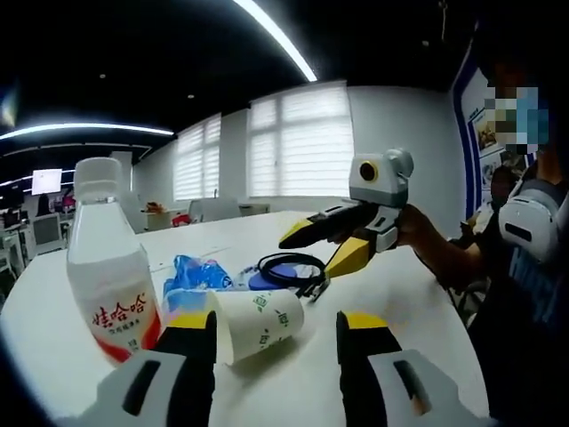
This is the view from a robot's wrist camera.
Q1. If I'm looking through this camera, how far away is point 437,244? (in feet)
A1. The estimated depth of point 437,244 from the camera is 0.7 ft.

Q2. How far away from the viewer does point 380,202 sit? (in feet)
A2. From the viewpoint of this photo, point 380,202 is 0.7 ft away.

Q3. For this image, determine the depth of point 195,197. (in feet)
A3. Point 195,197 is at a depth of 11.5 ft.

Q4. Find the real distance, not the image one, between point 437,244 and point 195,197. (in feet)
A4. The straight-line distance between point 437,244 and point 195,197 is 12.8 ft.

Q5. How far away does point 333,165 sit from the point where this was shot? (in feet)
A5. The z-distance from the camera to point 333,165 is 7.5 ft.

Q6. depth from camera for point 221,310
(in feet)
A6. The distance from the camera to point 221,310 is 0.4 ft.

Q7. Is point 403,139 at less than 9 ft from the camera? (Y/N)
A7. Y

